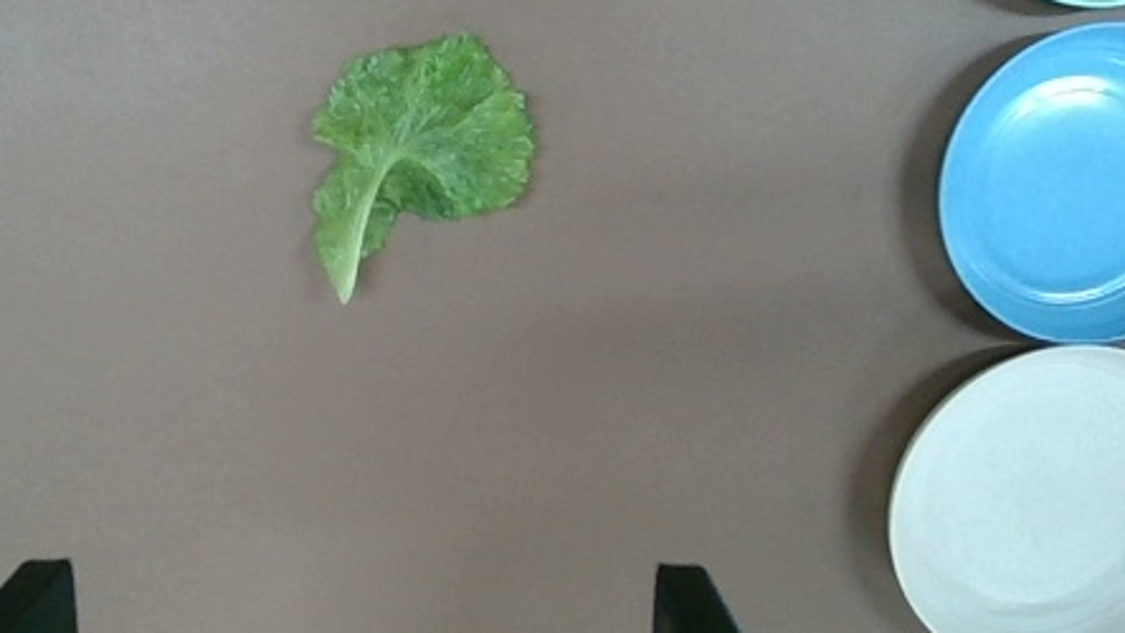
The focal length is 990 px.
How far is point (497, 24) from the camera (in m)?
0.597
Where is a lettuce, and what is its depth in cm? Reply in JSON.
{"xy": [426, 122], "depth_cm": 59.0}
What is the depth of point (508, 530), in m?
0.650
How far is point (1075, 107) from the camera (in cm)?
60.3
